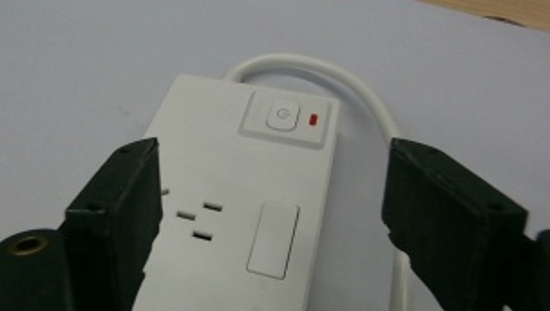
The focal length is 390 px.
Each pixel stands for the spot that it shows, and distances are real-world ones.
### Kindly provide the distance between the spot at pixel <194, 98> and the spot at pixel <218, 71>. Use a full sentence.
The distance of the spot at pixel <194, 98> from the spot at pixel <218, 71> is about 5.2 centimetres.

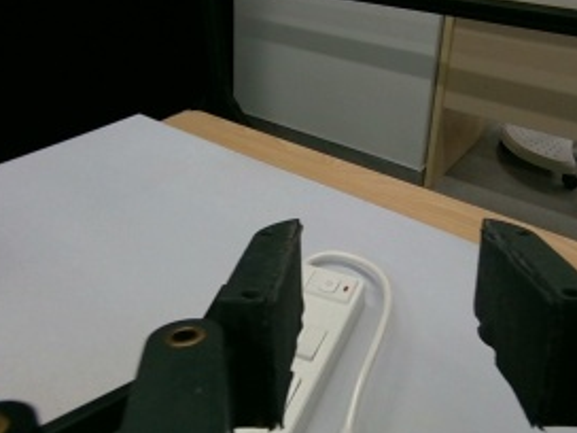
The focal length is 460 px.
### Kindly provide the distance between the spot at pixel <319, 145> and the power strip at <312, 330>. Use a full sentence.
The distance of the spot at pixel <319, 145> from the power strip at <312, 330> is about 160.8 centimetres.

